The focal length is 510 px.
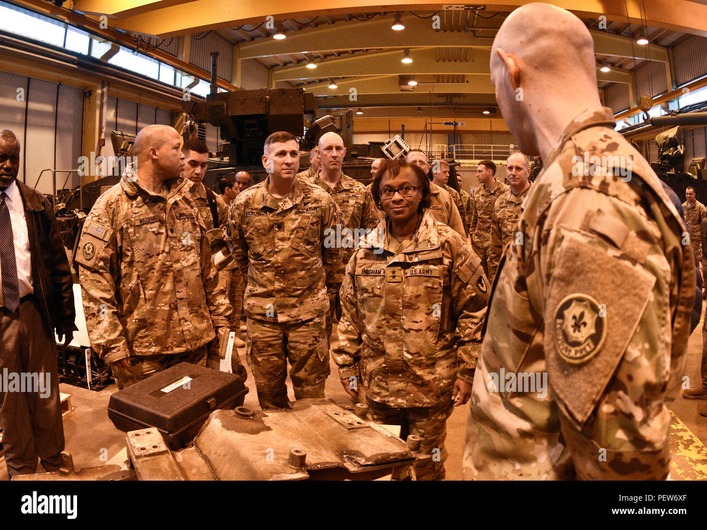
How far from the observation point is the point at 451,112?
2173 cm

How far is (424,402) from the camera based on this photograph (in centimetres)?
239

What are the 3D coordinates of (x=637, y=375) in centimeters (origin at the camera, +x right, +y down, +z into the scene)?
(44, 17, 79)

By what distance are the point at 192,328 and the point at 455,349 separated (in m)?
1.48

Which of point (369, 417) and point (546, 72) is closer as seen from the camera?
point (546, 72)

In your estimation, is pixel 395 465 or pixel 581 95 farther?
pixel 395 465

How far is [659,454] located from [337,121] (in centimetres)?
794

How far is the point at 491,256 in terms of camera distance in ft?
20.4

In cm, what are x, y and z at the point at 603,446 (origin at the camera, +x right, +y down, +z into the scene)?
(40, 29, 82)

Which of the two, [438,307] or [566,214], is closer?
[566,214]

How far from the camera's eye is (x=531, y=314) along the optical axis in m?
1.00

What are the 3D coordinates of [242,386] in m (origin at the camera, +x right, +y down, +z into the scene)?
(-0.47, 0.51, 2.17)

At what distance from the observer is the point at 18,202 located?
302cm

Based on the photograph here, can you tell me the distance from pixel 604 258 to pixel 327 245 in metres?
2.92

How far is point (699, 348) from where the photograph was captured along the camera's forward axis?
612cm

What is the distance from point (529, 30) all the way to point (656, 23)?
10541mm

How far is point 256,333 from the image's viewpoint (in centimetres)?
344

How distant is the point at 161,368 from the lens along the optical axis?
289cm

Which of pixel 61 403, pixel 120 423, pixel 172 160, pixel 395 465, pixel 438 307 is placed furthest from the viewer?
pixel 61 403

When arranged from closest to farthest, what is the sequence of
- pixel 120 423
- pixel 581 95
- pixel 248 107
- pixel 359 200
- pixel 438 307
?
pixel 581 95, pixel 120 423, pixel 438 307, pixel 359 200, pixel 248 107

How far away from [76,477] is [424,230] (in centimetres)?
167

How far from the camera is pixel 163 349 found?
112 inches
